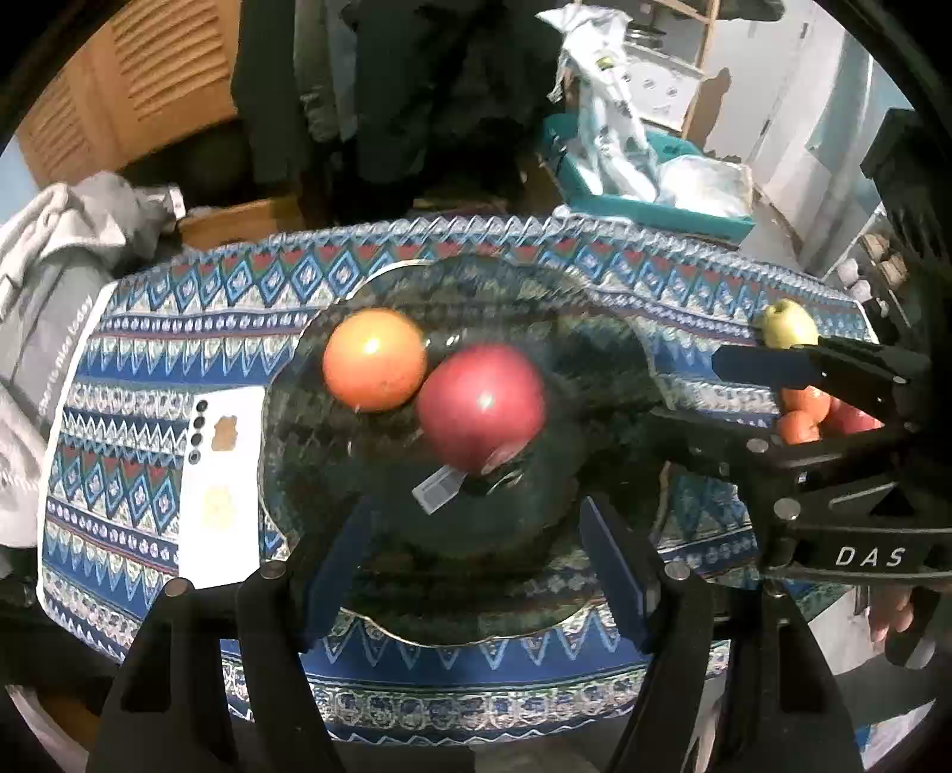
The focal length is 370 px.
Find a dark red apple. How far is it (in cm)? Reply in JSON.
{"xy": [481, 406], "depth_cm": 17.9}
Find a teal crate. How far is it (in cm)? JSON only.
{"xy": [560, 127], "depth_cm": 47.2}
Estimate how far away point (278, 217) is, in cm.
59.3
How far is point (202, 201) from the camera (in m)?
0.587
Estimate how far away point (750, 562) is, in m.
0.198
